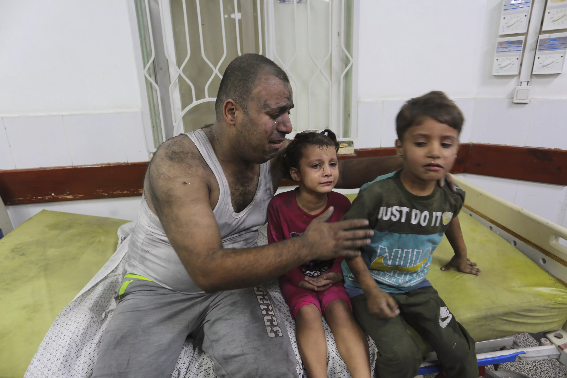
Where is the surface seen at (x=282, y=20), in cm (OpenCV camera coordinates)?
(-1, -101, 200)

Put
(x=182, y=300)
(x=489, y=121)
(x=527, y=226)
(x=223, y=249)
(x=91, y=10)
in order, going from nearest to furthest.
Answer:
(x=223, y=249)
(x=182, y=300)
(x=527, y=226)
(x=91, y=10)
(x=489, y=121)

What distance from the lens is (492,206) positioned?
5.75 ft

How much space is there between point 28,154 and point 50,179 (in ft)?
0.61

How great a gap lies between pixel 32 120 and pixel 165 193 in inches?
56.1

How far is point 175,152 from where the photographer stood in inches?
44.5

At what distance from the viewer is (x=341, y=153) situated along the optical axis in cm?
222

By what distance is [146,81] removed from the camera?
1948 millimetres

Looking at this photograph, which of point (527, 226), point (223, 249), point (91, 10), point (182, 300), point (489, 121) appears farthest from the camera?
point (489, 121)

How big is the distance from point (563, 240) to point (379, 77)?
1634mm

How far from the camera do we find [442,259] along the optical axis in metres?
1.57

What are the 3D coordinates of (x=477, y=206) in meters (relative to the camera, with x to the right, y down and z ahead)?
(1.08, 0.10, 1.87)

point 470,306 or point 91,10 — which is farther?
point 91,10

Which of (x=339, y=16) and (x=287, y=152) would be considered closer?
(x=287, y=152)

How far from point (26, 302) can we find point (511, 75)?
2.83 metres

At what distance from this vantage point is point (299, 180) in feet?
4.44

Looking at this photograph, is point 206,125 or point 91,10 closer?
point 206,125

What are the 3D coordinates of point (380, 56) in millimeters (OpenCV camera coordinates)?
(607, -828, 2098)

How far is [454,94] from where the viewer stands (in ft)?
7.34

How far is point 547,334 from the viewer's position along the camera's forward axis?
1.33 metres

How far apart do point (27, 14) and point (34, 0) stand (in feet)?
0.28

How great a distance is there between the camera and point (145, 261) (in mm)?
1285

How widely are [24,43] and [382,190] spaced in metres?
2.03
